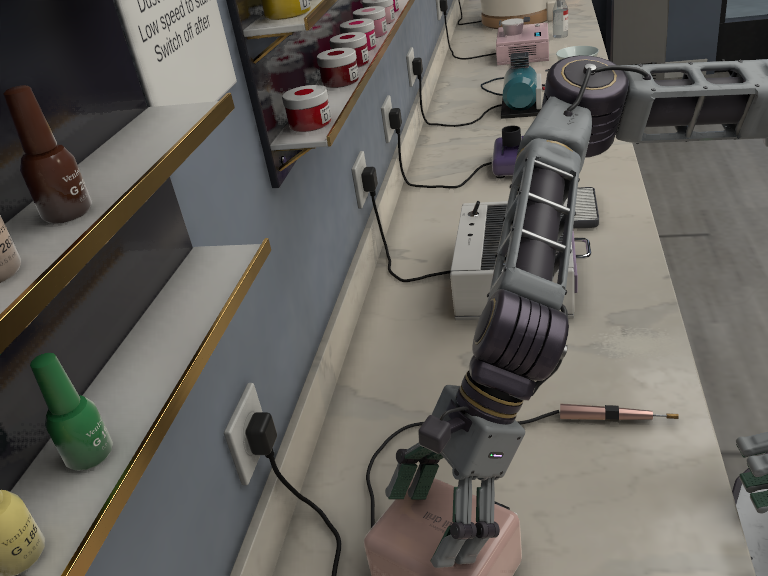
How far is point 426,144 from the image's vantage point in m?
1.95

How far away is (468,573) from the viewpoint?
0.74m

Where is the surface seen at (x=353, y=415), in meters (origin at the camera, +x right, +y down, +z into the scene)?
(-0.046, 0.191, 1.094)

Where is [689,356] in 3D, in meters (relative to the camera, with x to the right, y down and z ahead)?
(0.461, 0.103, 1.100)

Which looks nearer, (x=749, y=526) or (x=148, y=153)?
(x=148, y=153)

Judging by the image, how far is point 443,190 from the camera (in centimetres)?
169.8

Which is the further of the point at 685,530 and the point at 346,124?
the point at 346,124

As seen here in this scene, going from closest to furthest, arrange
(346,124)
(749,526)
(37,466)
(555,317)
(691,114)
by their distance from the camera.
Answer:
(37,466), (555,317), (691,114), (346,124), (749,526)

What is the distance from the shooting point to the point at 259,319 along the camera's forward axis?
897 mm

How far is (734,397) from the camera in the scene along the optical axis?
2199 millimetres

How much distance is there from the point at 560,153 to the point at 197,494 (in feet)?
1.79

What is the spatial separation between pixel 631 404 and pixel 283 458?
0.49 metres

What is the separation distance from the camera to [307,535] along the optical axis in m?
0.92

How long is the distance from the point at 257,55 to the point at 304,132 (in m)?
0.11

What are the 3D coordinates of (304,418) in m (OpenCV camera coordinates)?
(-0.109, 0.180, 1.004)

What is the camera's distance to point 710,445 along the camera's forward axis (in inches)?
37.41

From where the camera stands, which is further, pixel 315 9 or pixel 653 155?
pixel 653 155

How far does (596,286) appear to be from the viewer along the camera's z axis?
1.29 m

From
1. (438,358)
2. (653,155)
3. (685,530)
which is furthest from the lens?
(653,155)

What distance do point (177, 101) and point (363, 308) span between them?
2.258 feet

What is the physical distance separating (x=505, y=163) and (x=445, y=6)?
43.63 inches

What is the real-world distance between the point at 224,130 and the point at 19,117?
40.4 cm

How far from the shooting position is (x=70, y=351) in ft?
1.71
